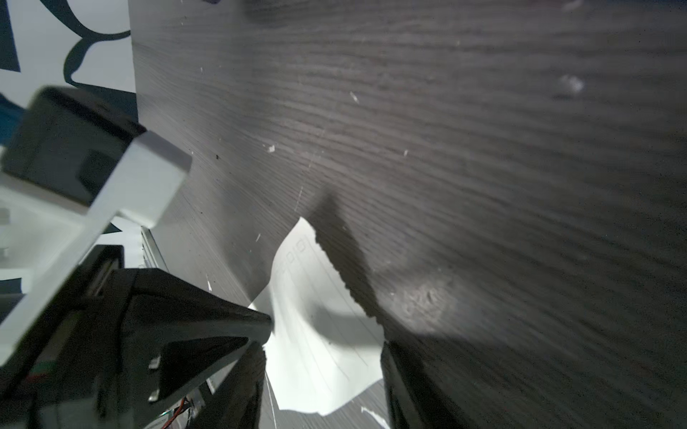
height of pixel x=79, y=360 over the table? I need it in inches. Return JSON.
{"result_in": 3.5}
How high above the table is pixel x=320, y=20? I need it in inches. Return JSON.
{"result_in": 0.0}
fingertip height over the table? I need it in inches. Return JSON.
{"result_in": 0.7}
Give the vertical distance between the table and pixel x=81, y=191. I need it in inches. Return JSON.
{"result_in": 3.1}
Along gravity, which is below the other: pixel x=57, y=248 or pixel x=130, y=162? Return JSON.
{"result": "pixel x=130, y=162"}
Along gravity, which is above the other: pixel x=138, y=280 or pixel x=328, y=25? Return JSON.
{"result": "pixel x=138, y=280"}
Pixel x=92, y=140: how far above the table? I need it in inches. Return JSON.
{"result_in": 2.9}
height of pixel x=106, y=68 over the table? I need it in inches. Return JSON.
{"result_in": 0.9}
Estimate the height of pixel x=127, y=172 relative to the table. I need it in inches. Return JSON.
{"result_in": 2.6}
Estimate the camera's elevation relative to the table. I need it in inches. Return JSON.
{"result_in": 3.0}
